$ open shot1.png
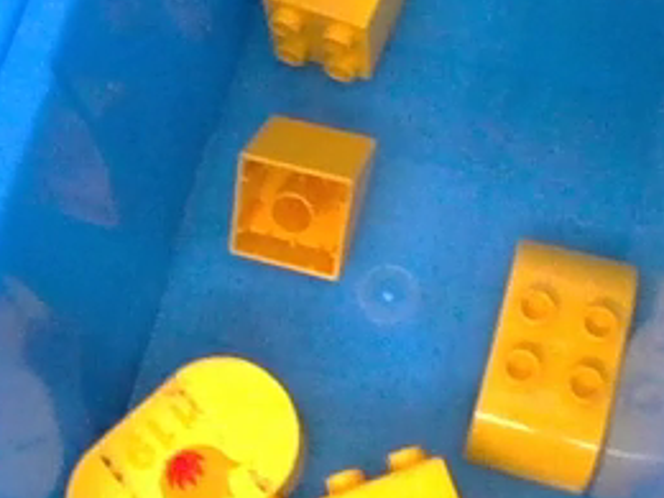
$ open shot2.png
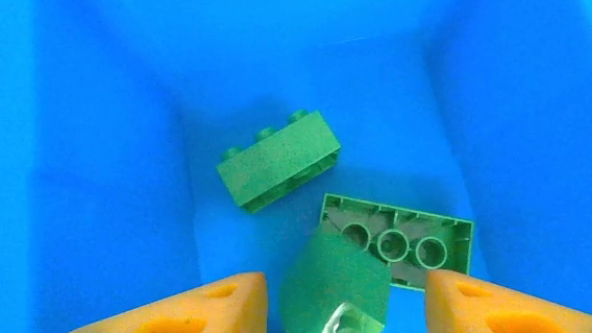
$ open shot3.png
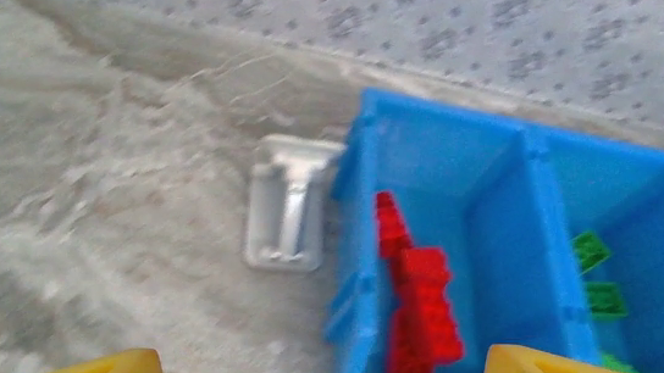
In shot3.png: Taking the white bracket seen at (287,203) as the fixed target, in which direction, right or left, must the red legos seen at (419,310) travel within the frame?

left

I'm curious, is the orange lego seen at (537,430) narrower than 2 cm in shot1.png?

no

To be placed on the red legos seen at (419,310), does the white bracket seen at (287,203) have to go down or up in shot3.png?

down

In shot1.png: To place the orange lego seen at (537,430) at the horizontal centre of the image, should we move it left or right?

left

